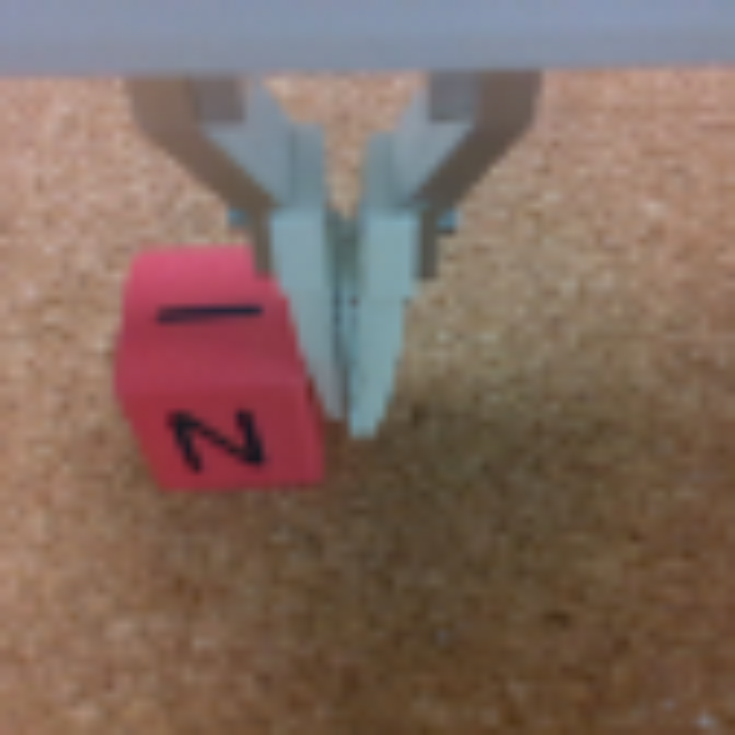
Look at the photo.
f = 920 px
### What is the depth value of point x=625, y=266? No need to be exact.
0.22 metres

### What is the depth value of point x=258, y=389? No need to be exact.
0.24 metres

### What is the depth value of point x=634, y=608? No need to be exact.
0.17 metres

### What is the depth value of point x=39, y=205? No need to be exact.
0.24 metres

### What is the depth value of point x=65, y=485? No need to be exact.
0.19 metres

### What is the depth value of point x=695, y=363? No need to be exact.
0.20 metres

